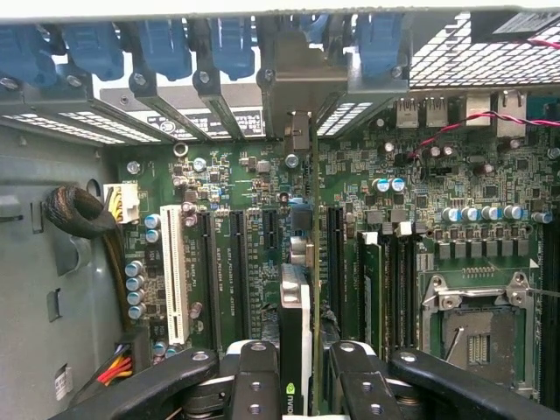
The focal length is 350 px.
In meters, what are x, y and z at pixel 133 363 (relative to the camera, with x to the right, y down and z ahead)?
(-0.087, 0.089, 0.203)

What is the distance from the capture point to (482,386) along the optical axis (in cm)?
8.1

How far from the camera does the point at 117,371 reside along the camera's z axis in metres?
0.191

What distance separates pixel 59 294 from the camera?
0.167 m

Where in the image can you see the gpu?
(296, 306)

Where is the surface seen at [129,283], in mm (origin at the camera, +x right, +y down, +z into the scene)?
(-94, 44, 216)

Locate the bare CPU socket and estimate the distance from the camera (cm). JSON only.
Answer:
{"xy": [476, 332], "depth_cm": 22.8}

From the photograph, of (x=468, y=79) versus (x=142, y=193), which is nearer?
(x=468, y=79)

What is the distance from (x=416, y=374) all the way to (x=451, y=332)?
16.3cm

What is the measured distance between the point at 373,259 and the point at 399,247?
0.030 meters

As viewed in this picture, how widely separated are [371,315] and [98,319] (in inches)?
6.41

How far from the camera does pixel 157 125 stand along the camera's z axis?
166mm

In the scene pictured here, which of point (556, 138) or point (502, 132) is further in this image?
point (556, 138)

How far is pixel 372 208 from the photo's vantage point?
0.222 meters

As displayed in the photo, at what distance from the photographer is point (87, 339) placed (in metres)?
0.188

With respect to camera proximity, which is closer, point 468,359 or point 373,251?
point 373,251

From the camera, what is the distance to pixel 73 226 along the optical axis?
0.157 meters

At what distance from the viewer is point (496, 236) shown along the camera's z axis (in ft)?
0.737

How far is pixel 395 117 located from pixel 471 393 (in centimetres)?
16.3

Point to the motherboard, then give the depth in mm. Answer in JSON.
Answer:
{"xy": [490, 200], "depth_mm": 224}
